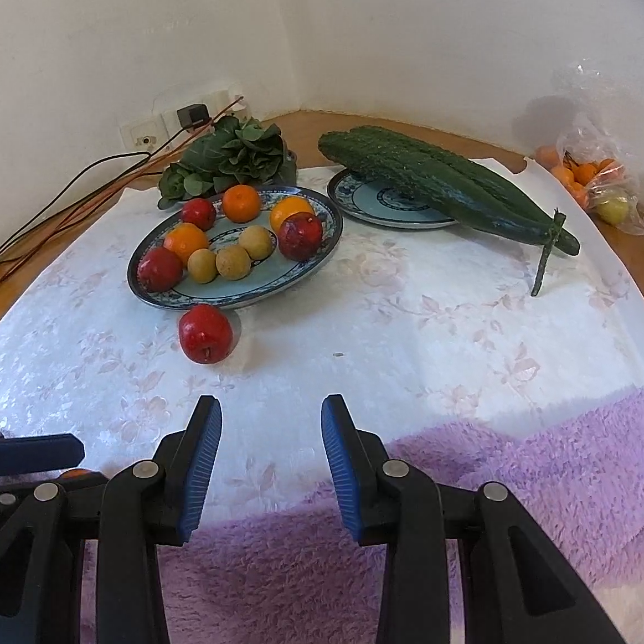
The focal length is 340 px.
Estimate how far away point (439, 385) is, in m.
0.154
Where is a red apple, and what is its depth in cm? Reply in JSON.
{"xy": [206, 333], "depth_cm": 17.9}
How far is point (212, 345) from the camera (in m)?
0.180
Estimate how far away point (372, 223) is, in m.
0.268
